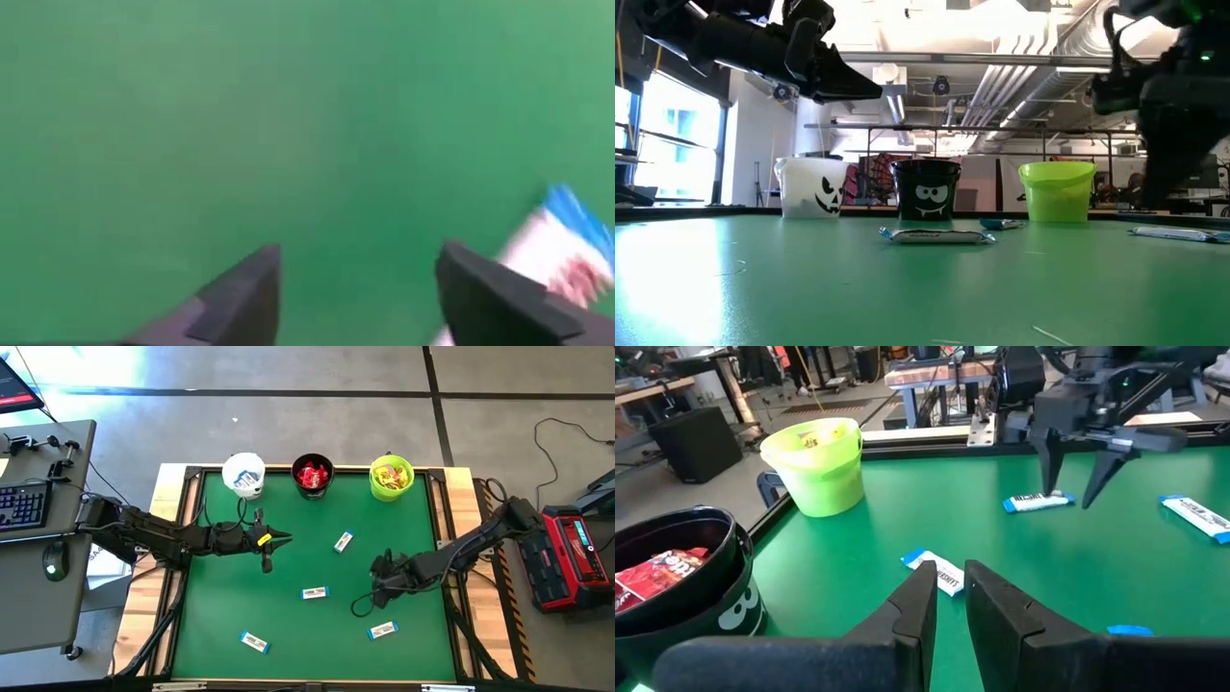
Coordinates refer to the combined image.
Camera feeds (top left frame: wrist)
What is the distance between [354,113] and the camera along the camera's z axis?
5.58 inches

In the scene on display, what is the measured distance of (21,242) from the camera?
0.148 metres

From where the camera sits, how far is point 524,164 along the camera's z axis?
136 mm

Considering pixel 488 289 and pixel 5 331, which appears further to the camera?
pixel 5 331

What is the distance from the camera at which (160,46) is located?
0.488 feet

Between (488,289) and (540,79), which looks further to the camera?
(540,79)

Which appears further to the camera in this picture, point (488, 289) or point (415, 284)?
point (415, 284)

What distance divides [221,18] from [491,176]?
0.110m

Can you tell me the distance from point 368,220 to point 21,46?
0.140 m

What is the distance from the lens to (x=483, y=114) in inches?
5.44

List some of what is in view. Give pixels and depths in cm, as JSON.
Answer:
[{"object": "white-and-blue bar", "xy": [543, 260], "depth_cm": 12.9}]

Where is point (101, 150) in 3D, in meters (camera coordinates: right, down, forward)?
(-0.073, -0.008, 0.148)

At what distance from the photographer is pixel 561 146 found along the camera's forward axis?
13.5cm

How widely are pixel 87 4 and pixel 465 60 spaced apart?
0.137 m

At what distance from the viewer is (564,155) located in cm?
13.5

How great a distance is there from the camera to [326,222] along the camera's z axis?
5.52 inches

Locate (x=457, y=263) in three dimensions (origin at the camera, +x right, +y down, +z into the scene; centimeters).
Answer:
(3.3, 2.0, 8.8)

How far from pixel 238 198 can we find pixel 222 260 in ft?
0.074
